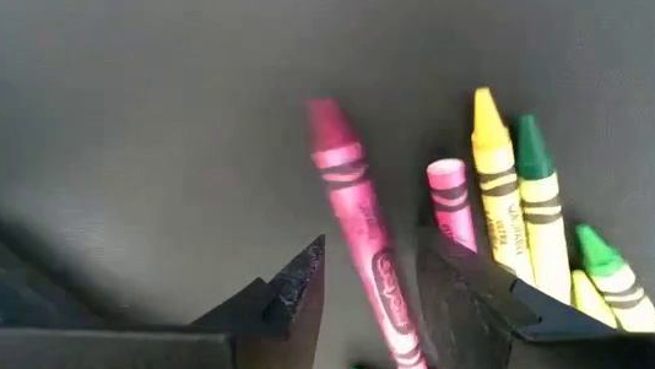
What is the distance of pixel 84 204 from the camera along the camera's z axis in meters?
0.12

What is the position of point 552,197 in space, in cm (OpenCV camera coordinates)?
(5.3, 0.3, 9.3)

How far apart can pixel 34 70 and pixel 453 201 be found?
11.5 cm

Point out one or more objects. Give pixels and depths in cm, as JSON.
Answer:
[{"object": "magenta crayon", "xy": [356, 227], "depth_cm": 10.5}]

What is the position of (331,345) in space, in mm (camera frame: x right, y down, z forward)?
(1, 54, 134)

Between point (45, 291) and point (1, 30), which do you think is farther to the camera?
point (45, 291)

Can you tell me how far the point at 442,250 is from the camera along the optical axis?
8.6 centimetres

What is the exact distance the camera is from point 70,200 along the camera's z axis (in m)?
0.12

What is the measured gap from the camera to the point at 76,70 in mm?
103

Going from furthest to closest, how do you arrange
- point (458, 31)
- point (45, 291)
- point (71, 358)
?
point (45, 291) > point (458, 31) > point (71, 358)

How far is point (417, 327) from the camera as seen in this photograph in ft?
0.41

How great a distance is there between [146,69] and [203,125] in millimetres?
20

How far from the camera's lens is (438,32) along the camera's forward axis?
3.49 inches

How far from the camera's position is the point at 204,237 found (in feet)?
0.40

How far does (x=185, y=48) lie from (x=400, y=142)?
2.31 inches

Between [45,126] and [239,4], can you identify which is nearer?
[239,4]

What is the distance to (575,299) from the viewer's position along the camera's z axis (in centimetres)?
10.7

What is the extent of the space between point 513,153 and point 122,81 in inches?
3.99
